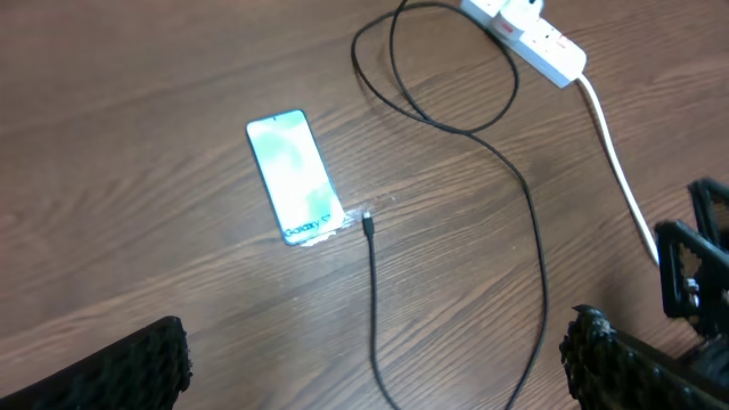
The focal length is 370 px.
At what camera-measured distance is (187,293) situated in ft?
1.323

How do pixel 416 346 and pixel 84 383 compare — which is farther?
pixel 416 346

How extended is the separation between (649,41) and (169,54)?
74.6 cm

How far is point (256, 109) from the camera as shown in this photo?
1.516 feet

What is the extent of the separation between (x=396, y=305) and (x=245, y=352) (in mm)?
178

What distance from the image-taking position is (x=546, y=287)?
48.3cm

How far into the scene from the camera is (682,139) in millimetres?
584

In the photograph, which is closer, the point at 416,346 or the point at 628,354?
the point at 628,354

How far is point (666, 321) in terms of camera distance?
0.508m

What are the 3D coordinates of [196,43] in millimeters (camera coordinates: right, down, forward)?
(-215, -206, 466)

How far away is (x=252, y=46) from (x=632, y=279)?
0.607m

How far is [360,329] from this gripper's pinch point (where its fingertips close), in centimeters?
35.2

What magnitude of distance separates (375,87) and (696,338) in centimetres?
56.6

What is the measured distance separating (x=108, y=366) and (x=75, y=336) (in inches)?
16.29

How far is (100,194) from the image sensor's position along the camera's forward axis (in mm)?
408

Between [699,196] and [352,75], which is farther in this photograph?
[352,75]

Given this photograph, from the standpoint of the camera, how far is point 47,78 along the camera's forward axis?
424mm

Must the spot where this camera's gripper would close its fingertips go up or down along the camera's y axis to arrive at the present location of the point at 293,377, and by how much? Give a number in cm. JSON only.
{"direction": "down", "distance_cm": 15.5}

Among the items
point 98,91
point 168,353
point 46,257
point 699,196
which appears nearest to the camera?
point 168,353

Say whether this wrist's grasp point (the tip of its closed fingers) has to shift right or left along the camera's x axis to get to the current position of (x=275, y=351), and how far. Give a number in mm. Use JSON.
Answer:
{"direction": "left", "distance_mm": 99}

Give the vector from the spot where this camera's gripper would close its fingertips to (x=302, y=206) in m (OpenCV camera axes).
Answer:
(-0.074, -0.033, 0.344)

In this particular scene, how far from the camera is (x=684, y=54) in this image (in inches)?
24.64

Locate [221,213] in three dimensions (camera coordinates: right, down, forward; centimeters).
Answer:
(-16.7, 0.9, 42.8)

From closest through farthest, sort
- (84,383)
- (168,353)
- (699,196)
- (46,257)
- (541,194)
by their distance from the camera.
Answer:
(84,383) → (168,353) → (699,196) → (46,257) → (541,194)

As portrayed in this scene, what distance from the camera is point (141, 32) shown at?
17.96 inches

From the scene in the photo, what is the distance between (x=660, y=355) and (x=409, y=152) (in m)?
0.427

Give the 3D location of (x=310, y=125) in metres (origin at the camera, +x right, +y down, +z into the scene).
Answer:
(-0.070, -0.102, 0.470)
